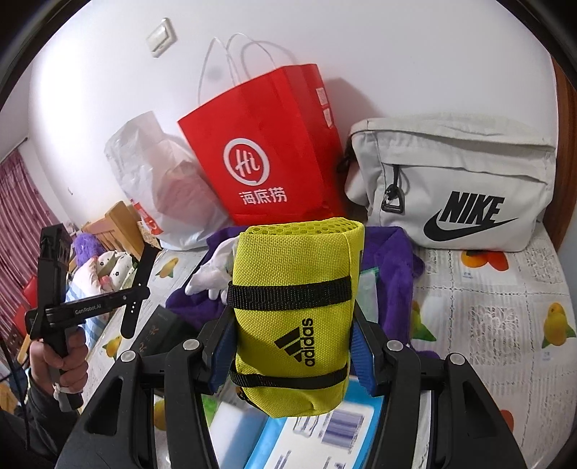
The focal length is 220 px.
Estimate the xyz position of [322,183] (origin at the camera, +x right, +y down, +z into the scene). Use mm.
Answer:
(41, -89, 308)

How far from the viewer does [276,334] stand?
0.300 feet

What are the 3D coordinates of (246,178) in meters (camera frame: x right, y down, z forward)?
(-0.077, -0.110, 0.351)

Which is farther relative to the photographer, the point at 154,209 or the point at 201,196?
the point at 201,196

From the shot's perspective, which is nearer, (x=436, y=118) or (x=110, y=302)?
(x=110, y=302)

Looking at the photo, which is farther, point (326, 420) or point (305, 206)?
point (305, 206)

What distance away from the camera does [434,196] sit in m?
0.23

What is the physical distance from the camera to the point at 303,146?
27.5 cm

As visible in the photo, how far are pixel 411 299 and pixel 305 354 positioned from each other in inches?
7.01

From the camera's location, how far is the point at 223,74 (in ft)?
1.10

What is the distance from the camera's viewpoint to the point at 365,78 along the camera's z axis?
27.3cm

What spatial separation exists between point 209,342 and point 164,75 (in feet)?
1.97

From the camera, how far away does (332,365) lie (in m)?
0.09

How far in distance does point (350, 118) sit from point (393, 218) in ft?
0.64

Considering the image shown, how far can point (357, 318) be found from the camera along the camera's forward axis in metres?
0.10

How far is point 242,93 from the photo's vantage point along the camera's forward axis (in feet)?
0.80

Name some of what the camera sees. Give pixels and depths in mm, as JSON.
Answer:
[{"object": "red bag", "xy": [267, 159], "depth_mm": 307}, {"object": "yellow roll", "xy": [294, 310], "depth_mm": 90}]

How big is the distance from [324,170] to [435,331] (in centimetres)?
25.6
